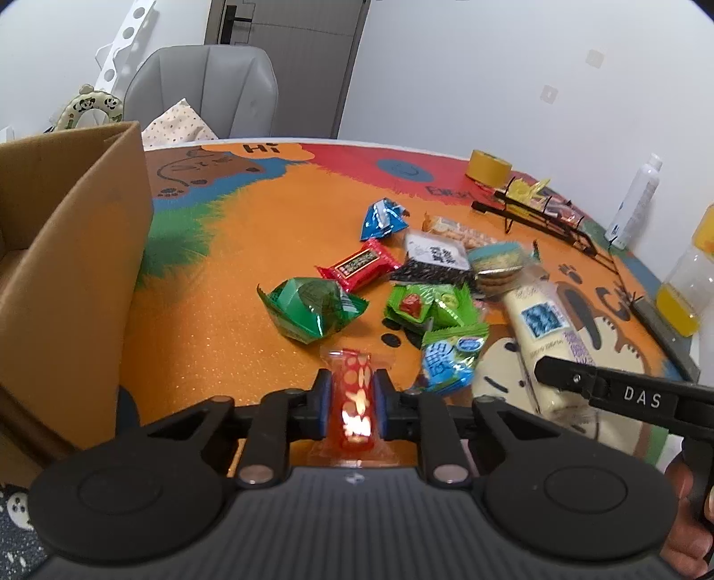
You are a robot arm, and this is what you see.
Depth of the red candy at column 356, row 393 from the viewer?
A: 23 centimetres B: 13 centimetres
B

Is the table mat at column 250, row 250 nearer the camera than pixel column 231, row 71 is?
A: No B: Yes
B

Report the depth value at pixel column 516, row 232.
A: 25 centimetres B: 41 centimetres
B

Report the depth value at pixel column 504, row 84.
A: 123 centimetres B: 182 centimetres C: 84 centimetres D: 57 centimetres
C

Give an estimate of the distance between the red candy at column 356, row 393 and pixel column 504, row 84.
A: 72 centimetres B: 113 centimetres
B

how far away is pixel column 309, row 396 from the camera in this shot
A: 11 centimetres B: 38 centimetres C: 16 centimetres D: 25 centimetres
A

